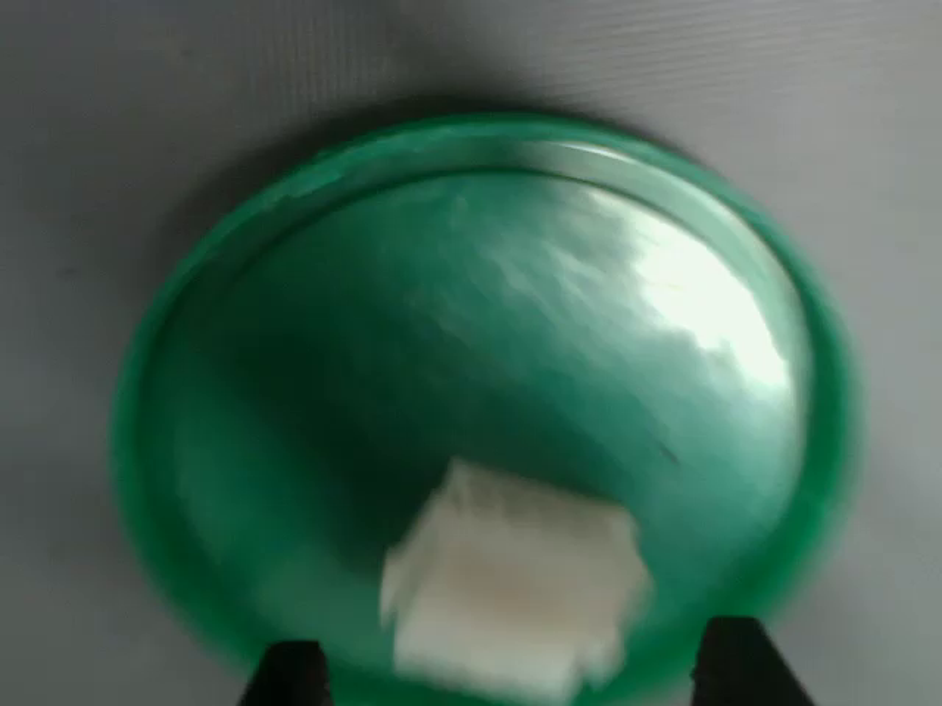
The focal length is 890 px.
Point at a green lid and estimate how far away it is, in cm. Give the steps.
Location: (527, 294)
Endpoints: (115, 413), (853, 406)
Size in pixels = sqrt((853 - 115)^2 + (413 - 406)^2) = 738 px
Physical size ≈ 9.7 cm
Distance = focal length * physical size / size in pixels = 890 * 9.7 / 738 = 11.7 cm
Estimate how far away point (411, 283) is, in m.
0.112
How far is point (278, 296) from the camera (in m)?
0.111
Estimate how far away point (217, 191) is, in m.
0.110
